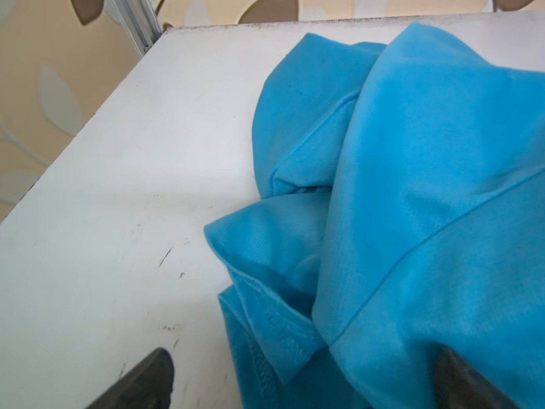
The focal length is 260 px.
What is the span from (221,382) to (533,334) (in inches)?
5.13

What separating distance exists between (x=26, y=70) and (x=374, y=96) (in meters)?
0.366

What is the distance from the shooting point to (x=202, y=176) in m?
0.219

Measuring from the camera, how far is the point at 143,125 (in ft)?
0.904

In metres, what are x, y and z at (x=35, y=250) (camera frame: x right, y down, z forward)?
(-0.163, 0.030, 0.205)

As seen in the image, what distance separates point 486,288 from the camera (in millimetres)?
83

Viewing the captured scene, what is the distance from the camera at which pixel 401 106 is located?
11.4cm

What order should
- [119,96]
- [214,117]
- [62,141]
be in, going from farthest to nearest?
[62,141]
[119,96]
[214,117]

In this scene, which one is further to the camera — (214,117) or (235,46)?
(235,46)

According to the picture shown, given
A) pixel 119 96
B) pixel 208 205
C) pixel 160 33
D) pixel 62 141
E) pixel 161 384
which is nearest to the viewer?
pixel 161 384

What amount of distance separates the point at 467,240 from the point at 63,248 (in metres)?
0.244

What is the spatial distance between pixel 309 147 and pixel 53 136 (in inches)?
13.18

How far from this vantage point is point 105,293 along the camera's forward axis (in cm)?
17.4

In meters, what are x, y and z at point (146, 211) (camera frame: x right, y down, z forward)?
(-0.091, 0.006, 0.208)

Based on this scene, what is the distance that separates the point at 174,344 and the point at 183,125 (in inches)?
7.29

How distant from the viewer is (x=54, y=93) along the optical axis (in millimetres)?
337

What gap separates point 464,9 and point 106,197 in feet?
1.542

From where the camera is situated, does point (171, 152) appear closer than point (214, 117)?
Yes

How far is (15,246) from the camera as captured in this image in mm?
210

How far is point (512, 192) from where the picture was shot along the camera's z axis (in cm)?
9.3

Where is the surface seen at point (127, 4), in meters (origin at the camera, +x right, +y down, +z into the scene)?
(-0.205, -0.268, 0.416)

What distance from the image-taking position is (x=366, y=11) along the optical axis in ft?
1.180

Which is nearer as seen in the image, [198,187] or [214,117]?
[198,187]
